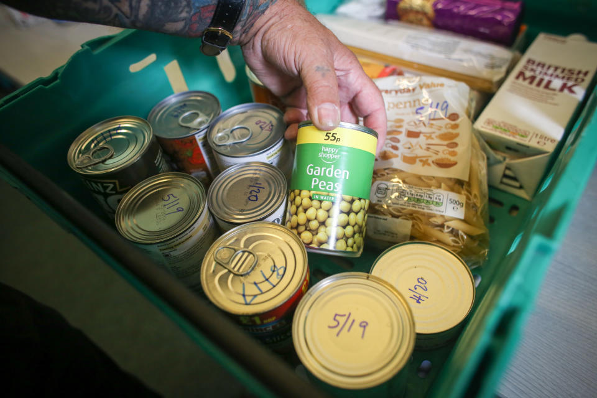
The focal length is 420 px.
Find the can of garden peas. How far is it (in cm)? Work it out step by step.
Position in the image: (332, 188)
Edge pixels: (326, 254), (342, 122)
Size in pixels = sqrt((342 - 326)**2 + (254 - 122)**2) = 133 px
Physical size ~ 10.6 cm
Distance from the camera = focal length * physical size / size in pixels = 420 * 10.6 / 133 = 33.5 cm
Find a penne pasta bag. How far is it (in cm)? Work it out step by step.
Position in the image: (430, 169)
Edge pixels: (419, 76), (438, 244)
Size in pixels = sqrt((438 - 419)**2 + (244 - 76)**2) = 169 px
Physical size ~ 16.8 cm
Distance from the camera = focal length * physical size / size in pixels = 420 * 16.8 / 169 = 41.8 cm
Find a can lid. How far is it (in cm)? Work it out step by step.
Position in the image: (353, 331)
Edge pixels: (293, 318), (414, 343)
Size in pixels = sqrt((414 - 293)**2 + (343 - 318)**2) = 124 px
Physical size ~ 8.2 cm
Distance from the camera = focal length * physical size / size in pixels = 420 * 8.2 / 124 = 27.8 cm
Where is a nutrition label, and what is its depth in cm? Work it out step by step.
Position in the image: (419, 198)
Edge pixels: (372, 189), (464, 207)
Size in pixels = sqrt((464 - 372)**2 + (207 - 189)**2) = 94 px
Physical size ~ 8.9 cm
Distance from the camera = focal length * physical size / size in pixels = 420 * 8.9 / 94 = 39.8 cm
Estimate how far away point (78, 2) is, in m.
0.33
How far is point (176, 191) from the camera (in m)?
0.37
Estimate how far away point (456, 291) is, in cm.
33.9
